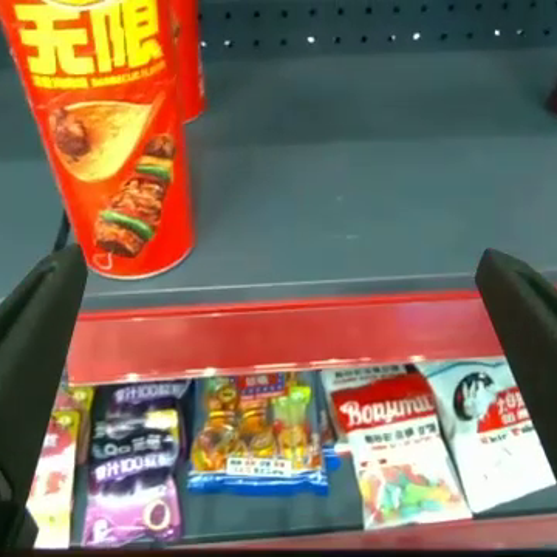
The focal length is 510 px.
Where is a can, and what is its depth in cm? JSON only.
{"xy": [90, 45], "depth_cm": 19.0}
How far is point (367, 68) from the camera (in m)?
0.449
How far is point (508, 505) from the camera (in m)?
0.591
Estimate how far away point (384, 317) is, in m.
0.265
